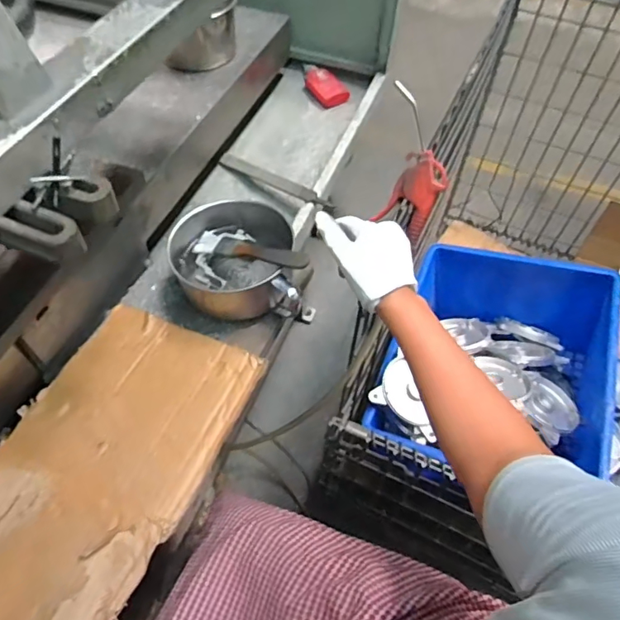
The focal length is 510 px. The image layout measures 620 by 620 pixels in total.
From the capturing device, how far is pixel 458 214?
5.622ft

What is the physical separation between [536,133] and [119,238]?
1.244 metres

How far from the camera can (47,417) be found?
552 millimetres

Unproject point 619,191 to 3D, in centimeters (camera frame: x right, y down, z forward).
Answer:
(90.9, -34.8, 149.5)

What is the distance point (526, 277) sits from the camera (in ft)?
4.077

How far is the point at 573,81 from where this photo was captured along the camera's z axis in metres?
1.292

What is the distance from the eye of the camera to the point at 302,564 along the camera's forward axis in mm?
599

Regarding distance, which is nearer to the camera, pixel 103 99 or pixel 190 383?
pixel 103 99

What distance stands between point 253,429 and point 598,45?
4.180 feet

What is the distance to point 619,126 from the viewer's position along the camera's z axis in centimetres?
133.0

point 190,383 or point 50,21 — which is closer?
point 190,383

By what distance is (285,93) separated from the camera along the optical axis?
105.0 cm

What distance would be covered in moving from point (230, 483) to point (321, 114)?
90.8cm

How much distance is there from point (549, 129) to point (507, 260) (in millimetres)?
479

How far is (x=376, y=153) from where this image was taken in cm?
236.6

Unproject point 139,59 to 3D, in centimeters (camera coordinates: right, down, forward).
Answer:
(-16.3, -23.9, 48.6)

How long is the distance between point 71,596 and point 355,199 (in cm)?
224.8

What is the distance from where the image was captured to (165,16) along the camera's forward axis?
501 mm

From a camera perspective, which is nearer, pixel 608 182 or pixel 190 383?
pixel 190 383

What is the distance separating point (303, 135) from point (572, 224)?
1.080 m

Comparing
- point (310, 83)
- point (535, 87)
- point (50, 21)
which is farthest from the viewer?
point (535, 87)

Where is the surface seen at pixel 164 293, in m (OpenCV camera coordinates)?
(-0.187, -0.022, 0.656)

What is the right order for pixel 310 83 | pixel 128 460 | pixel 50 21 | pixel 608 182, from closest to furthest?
pixel 128 460
pixel 310 83
pixel 50 21
pixel 608 182
